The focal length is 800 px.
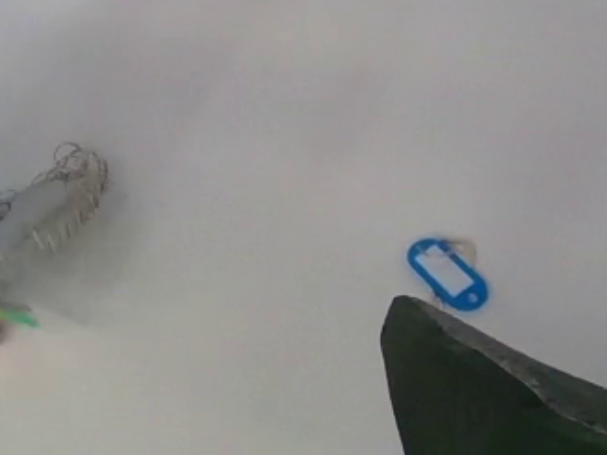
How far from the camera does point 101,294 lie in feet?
1.498

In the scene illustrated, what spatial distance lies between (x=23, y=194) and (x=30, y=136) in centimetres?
6.9

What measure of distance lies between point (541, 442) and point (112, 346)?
36.6 cm

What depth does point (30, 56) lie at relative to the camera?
23.19 inches

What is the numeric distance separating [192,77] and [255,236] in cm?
14.6

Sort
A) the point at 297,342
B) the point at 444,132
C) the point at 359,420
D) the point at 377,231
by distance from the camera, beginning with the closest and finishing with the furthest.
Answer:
the point at 359,420 → the point at 297,342 → the point at 377,231 → the point at 444,132

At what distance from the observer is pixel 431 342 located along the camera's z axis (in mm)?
131

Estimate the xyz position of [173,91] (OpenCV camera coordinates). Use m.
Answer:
(-0.091, -0.093, 0.544)

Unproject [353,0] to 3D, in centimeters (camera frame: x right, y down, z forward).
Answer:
(3.2, -15.8, 57.1)

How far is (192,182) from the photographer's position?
49.6 cm

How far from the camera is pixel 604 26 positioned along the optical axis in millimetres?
522

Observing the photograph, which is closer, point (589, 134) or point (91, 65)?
point (589, 134)

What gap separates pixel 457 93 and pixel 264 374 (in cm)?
21.4

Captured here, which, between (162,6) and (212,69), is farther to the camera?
(162,6)

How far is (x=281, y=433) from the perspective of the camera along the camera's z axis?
15.64 inches

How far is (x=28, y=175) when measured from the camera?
519 millimetres

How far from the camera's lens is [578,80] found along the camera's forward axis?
50.1cm
